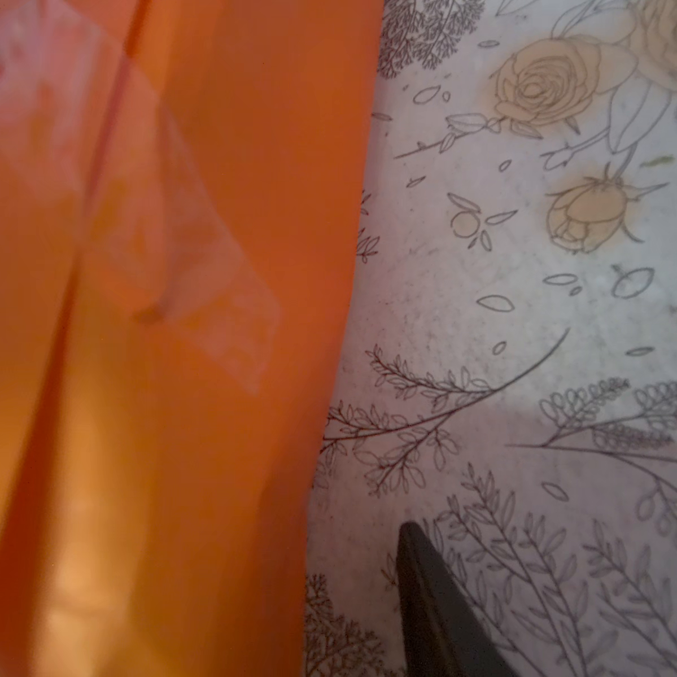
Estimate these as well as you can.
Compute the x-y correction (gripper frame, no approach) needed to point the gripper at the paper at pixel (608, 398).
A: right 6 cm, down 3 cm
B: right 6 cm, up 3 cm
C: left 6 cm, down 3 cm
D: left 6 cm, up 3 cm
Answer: B
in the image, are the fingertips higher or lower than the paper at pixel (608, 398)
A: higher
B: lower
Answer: B
